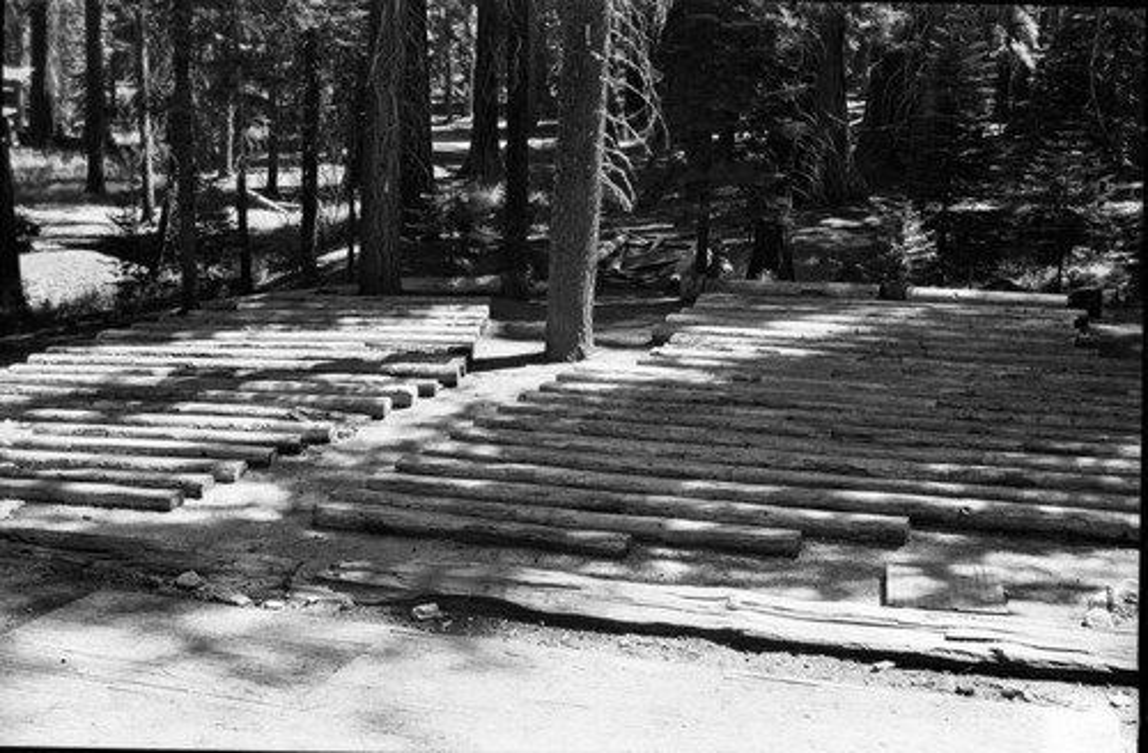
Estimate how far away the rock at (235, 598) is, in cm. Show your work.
Edge pixels: (215, 595), (252, 602)
Real span ≈ 21.7 cm
Span in the image = √((252 - 215)² + (602 - 595)²) = 38 px
Focal length ≈ 1370 px
Depth = focal length · real span / span in the image = 1370 · 21.7 / 38 = 782.3 cm
